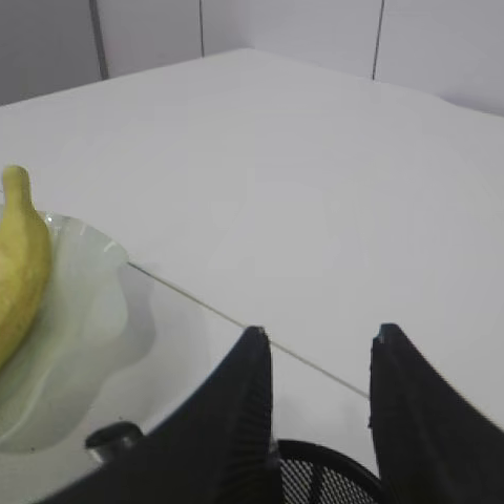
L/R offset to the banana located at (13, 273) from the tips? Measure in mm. 195 mm left
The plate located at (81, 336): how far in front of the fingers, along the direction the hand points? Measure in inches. around 6.7 in
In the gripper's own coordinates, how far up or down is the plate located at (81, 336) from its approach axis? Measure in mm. 119 mm down
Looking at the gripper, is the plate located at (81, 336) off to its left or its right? left
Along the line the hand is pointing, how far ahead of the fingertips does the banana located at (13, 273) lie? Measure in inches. around 7.9 in
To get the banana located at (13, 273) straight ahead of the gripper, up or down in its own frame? down
